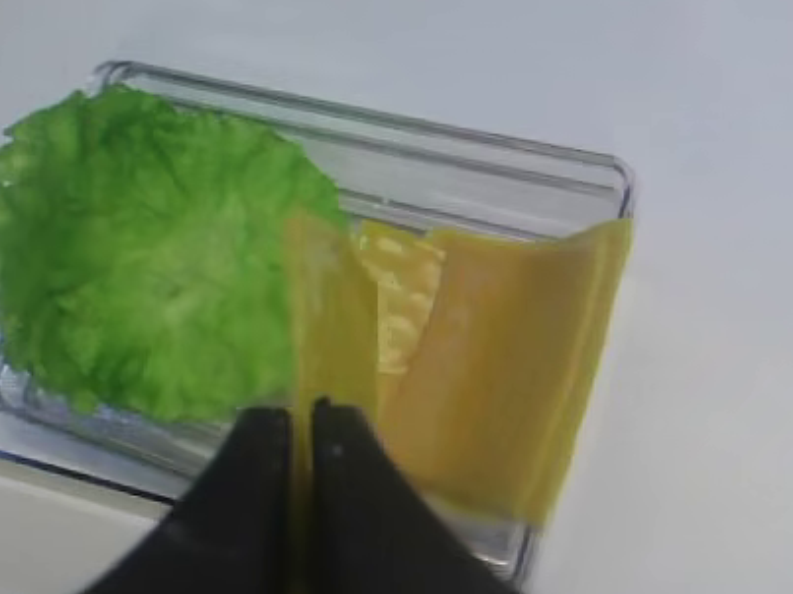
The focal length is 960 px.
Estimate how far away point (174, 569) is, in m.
0.078
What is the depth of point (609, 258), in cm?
26.4
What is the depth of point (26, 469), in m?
0.393
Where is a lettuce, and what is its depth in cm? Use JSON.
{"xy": [130, 219], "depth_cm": 35.4}
